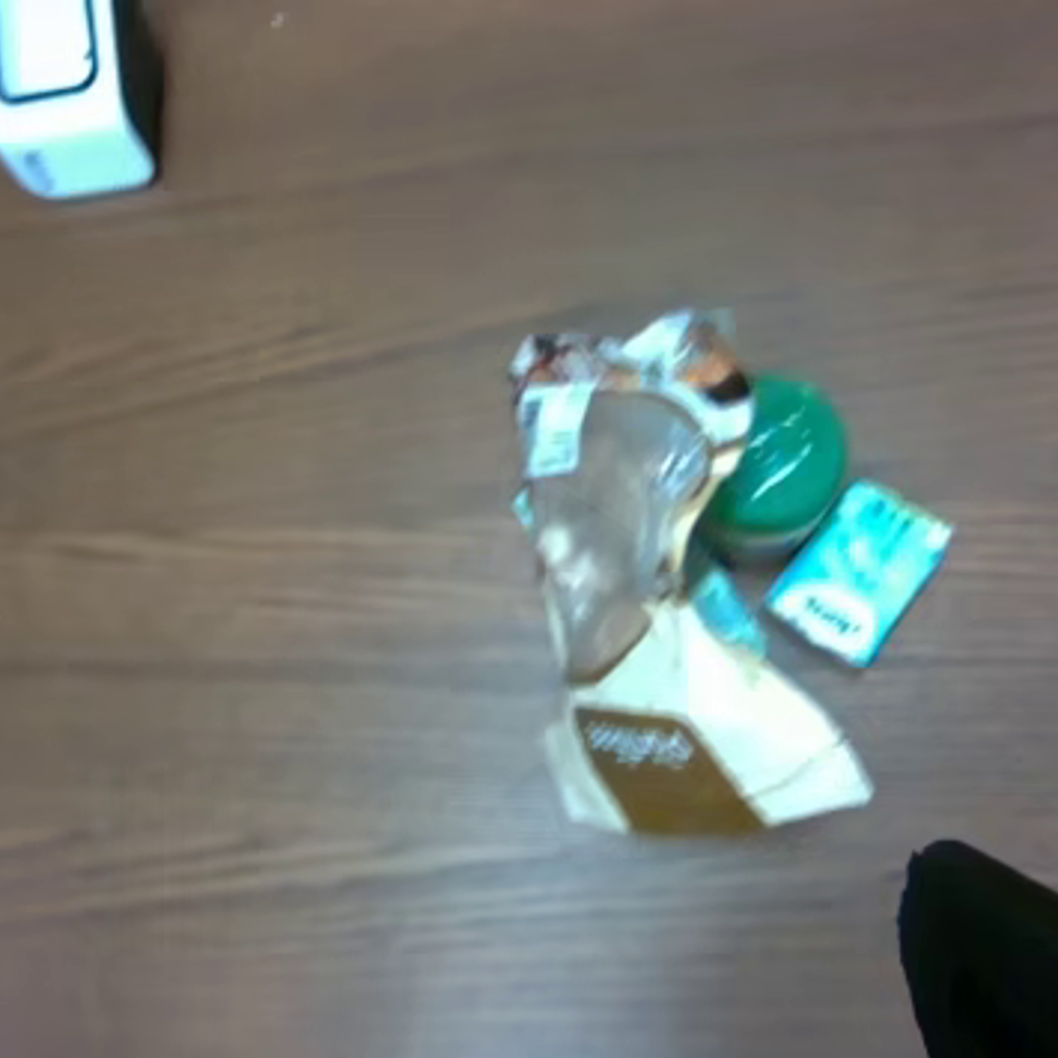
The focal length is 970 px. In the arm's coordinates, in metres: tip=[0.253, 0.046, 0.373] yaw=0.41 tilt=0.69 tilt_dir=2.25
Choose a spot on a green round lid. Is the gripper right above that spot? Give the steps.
Green round lid: at (779, 493)
Going straight down, the gripper lands at: (609, 790)
Gap right in the image ≈ 0.072 m
Gap up in the image ≈ 0.118 m
Image right, in the arm's axes = (cos(yaw), sin(yaw)) = (cos(0.41), sin(0.41)) = (0.917, 0.399)
Image up, in the arm's axes = (-sin(yaw), cos(yaw)) = (-0.399, 0.917)
Move = gap right × image right + gap up × image up = 0.072 × (0.917, 0.399) + 0.118 × (-0.399, 0.917) = (0.019, 0.137) m
New position = tip + move = (0.253, 0.046) + (0.019, 0.137) = (0.272, 0.183) m
Distance to move = √(0.019² + 0.137²) = 0.138 m
Lined up (within 0.02 m)? 0.138 ≥ 0.02, so no
